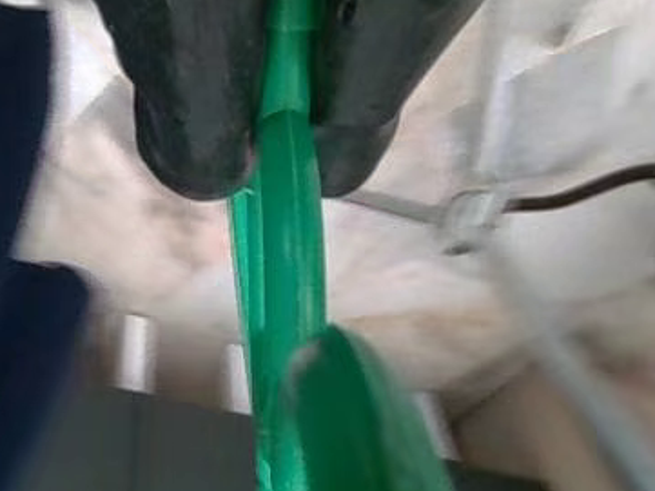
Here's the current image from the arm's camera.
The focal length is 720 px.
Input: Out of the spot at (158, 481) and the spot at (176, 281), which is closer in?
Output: the spot at (158, 481)
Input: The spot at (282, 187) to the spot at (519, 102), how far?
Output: 907 millimetres
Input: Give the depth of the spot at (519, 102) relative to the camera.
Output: 931 millimetres
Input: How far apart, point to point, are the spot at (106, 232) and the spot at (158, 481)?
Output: 352 millimetres
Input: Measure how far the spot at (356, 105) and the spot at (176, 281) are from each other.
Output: 1034 millimetres
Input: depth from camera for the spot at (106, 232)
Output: 993 millimetres
